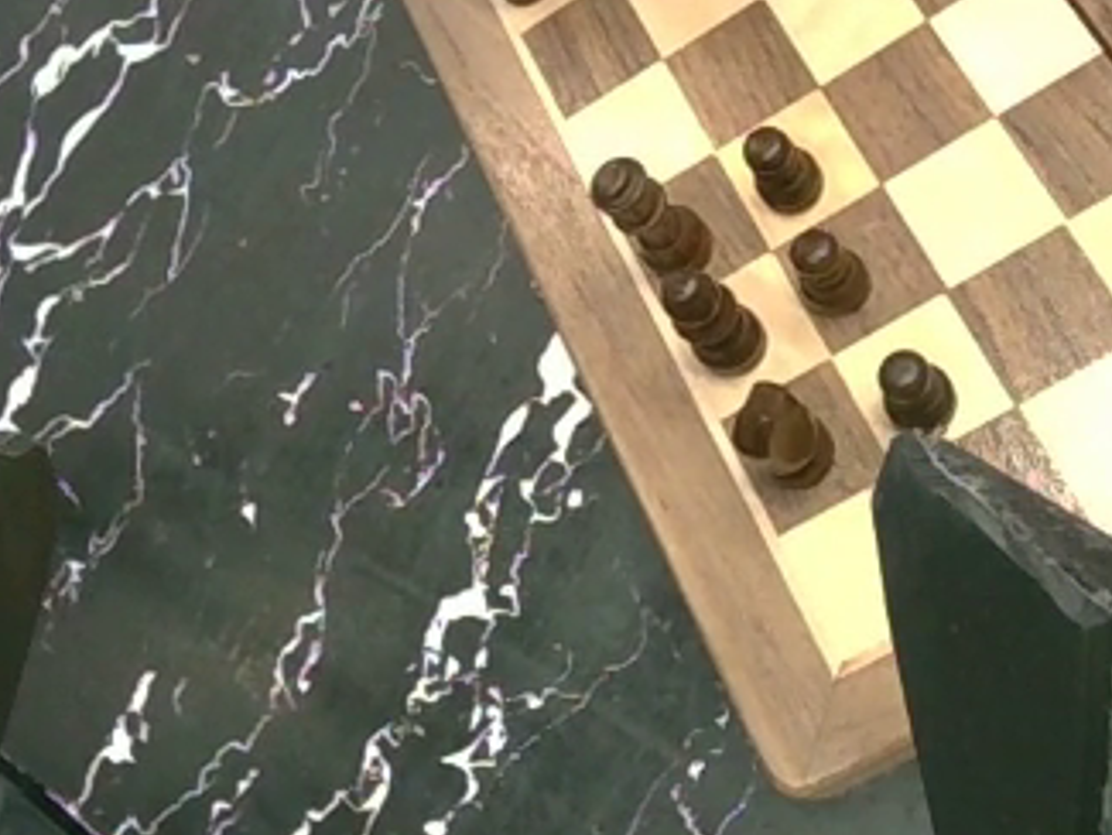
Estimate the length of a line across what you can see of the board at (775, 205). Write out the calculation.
Real size ≈ 14.2 cm
Edges: (558, 324), (1090, 35)
Size in the image = √((1090 − 558)² + (324 − 35)²) = 605 px
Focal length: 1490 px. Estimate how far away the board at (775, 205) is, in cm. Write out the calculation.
Distance = focal length × real size ÷ size in the image = 1490 × 14.2 ÷ 605 = 35.0 cm
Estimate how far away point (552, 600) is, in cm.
37.6
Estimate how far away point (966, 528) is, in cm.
11.9
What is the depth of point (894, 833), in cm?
32.8
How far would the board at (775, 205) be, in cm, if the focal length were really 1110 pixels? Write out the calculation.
Distance = focal length × real size ÷ size in the image = 1110 × 14.2 ÷ 605 = 26.1 cm
